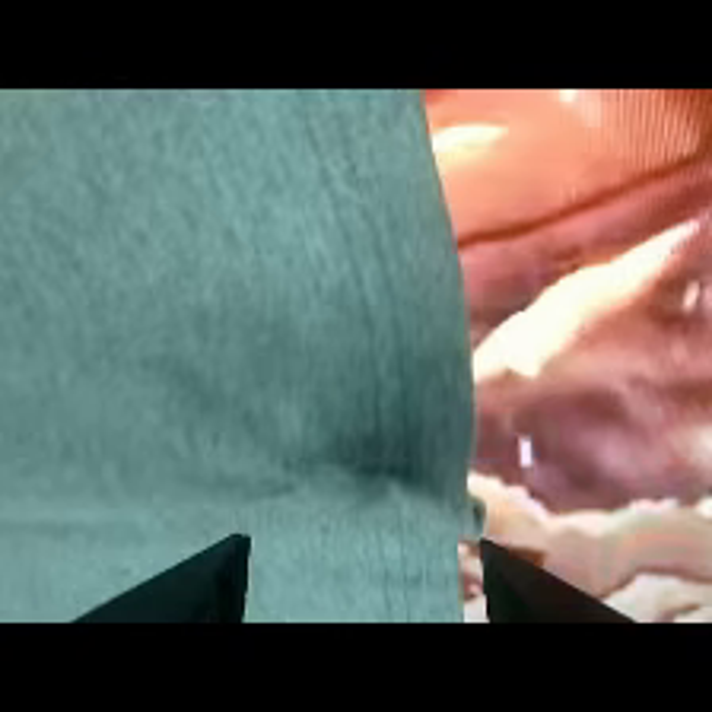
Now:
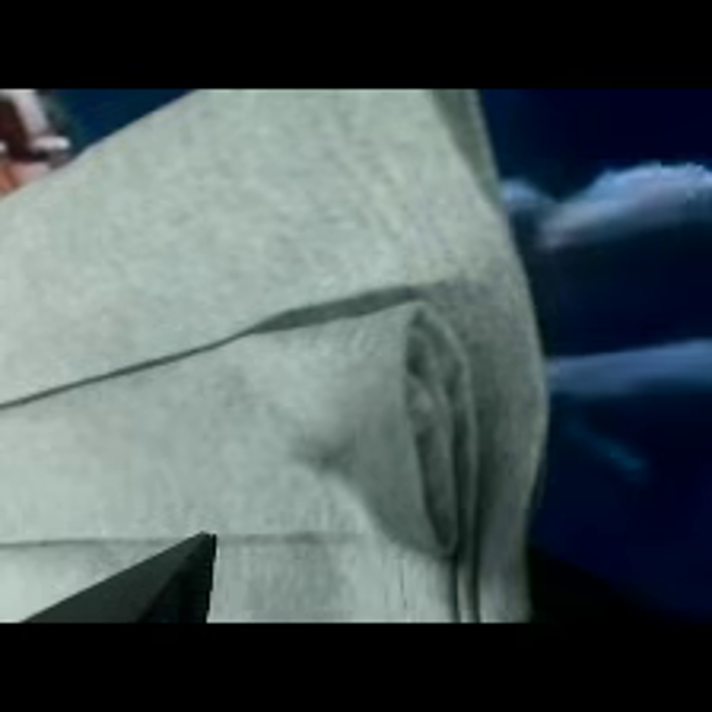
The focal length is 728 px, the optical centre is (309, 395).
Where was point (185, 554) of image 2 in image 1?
on the gripper
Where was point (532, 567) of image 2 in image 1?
on the gripper
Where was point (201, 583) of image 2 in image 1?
on the gripper
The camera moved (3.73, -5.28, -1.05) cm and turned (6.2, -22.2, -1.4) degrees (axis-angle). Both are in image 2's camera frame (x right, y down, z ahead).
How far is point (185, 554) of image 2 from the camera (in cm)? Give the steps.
Match in image 1: it moves with the camera, so can't triangulate
Depth ≈ 14.8 cm
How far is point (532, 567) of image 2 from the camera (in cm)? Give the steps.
Match in image 1: it moves with the camera, so can't triangulate
Depth ≈ 15.1 cm
